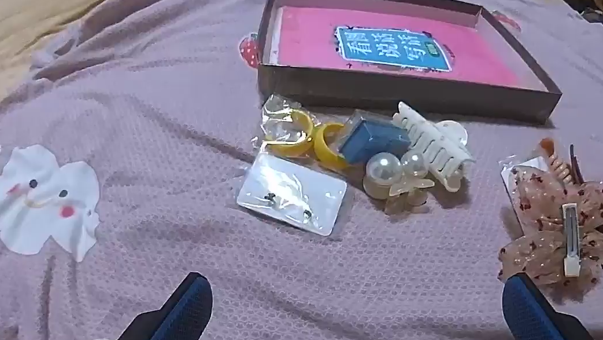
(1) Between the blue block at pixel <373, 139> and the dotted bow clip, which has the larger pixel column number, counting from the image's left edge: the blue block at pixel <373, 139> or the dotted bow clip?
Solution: The dotted bow clip
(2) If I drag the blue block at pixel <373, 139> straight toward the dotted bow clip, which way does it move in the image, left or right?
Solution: Right
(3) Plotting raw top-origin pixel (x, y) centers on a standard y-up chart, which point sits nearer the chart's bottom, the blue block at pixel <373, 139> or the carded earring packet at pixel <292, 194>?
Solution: The blue block
